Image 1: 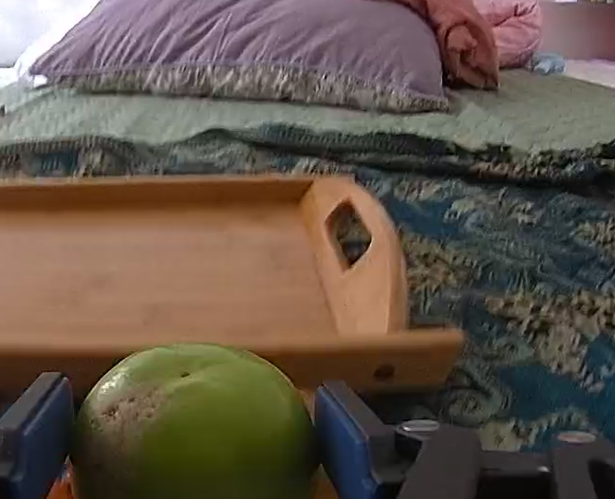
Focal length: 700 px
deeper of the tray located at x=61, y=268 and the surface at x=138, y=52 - the surface at x=138, y=52
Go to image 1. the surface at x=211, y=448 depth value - 11 centimeters
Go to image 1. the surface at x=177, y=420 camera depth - 12 centimeters
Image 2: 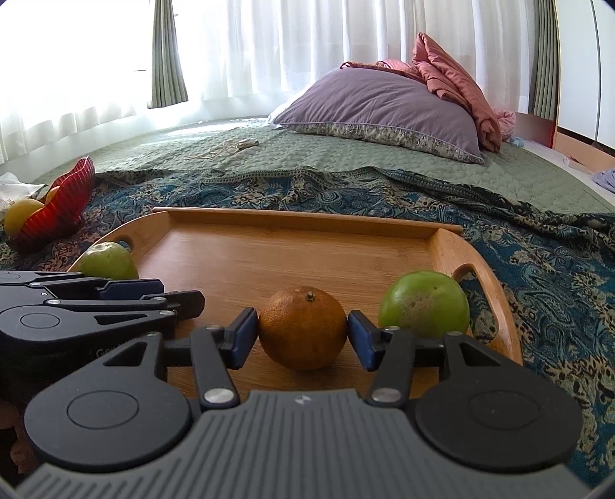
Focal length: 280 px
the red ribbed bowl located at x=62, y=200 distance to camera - 30 centimeters
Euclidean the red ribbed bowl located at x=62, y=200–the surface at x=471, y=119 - 101 centimeters
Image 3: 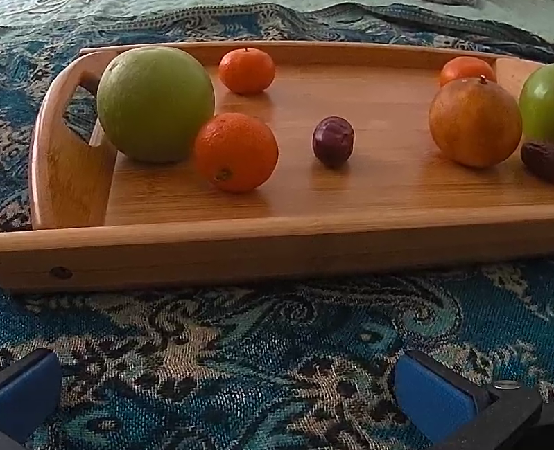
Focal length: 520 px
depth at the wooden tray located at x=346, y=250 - 19 centimeters
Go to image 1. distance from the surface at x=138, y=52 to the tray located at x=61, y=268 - 78 centimeters
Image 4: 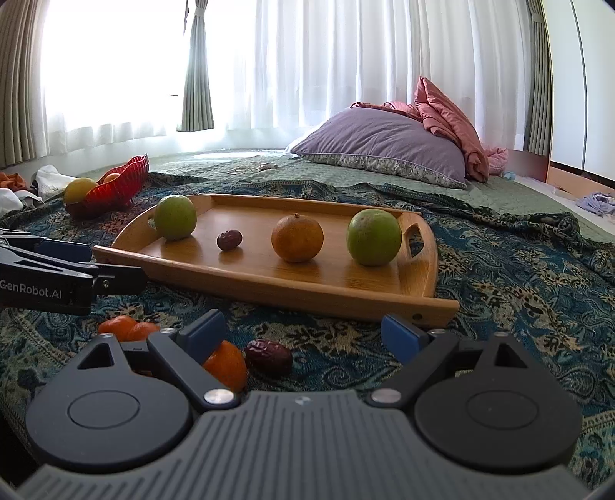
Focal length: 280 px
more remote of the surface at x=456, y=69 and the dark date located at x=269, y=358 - the surface at x=456, y=69
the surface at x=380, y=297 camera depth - 21 centimeters
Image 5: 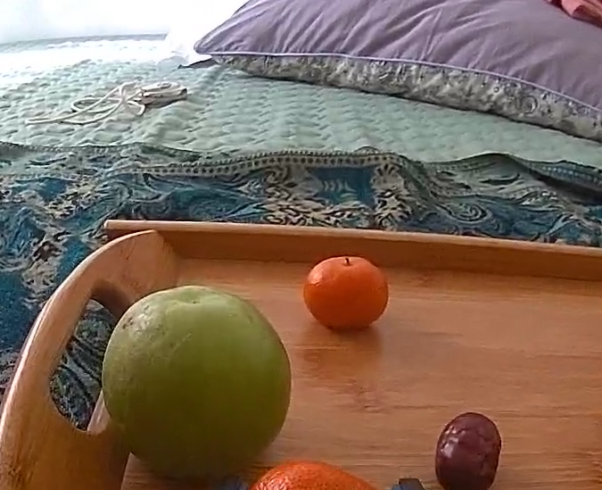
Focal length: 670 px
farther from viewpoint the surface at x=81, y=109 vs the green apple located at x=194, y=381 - the surface at x=81, y=109
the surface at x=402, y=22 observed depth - 91 centimeters
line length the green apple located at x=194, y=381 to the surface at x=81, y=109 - 64 centimeters
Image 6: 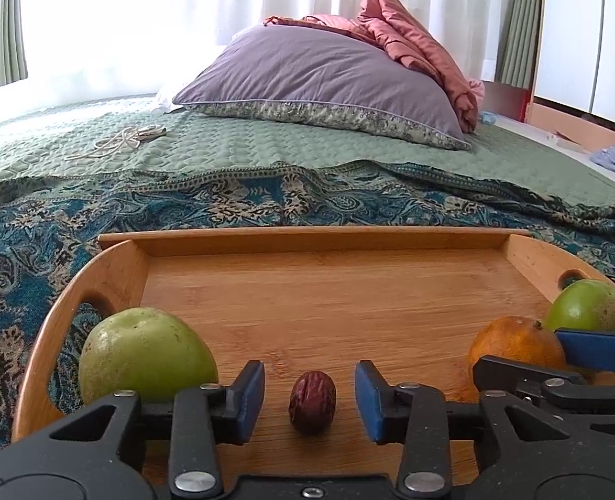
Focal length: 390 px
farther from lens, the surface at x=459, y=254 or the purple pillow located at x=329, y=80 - the purple pillow located at x=329, y=80
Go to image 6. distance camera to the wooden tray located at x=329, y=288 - 26 centimeters
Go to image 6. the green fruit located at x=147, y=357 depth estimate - 13 centimeters
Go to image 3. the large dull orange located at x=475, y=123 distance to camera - 24 centimeters
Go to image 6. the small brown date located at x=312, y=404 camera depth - 16 centimeters
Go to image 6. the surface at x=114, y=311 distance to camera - 21 centimeters
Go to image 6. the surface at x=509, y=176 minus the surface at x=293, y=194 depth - 23 centimeters
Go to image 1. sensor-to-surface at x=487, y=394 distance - 28 centimeters
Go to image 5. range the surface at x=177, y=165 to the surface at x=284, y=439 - 31 centimeters
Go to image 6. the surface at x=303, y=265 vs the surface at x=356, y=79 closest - the surface at x=303, y=265
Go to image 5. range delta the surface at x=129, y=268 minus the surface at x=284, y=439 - 7 centimeters
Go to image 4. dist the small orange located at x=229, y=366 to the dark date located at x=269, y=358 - 3 centimeters
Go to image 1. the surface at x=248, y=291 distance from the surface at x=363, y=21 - 78 centimeters
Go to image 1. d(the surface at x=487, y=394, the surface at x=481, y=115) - 68 centimeters
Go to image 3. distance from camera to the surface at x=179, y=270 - 18 centimeters
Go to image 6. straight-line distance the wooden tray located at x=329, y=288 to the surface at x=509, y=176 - 54 centimeters
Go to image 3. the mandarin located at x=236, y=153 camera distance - 21 centimeters
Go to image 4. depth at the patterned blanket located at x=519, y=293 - 24 centimeters
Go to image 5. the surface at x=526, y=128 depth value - 83 centimeters
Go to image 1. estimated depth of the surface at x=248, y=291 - 36 centimeters
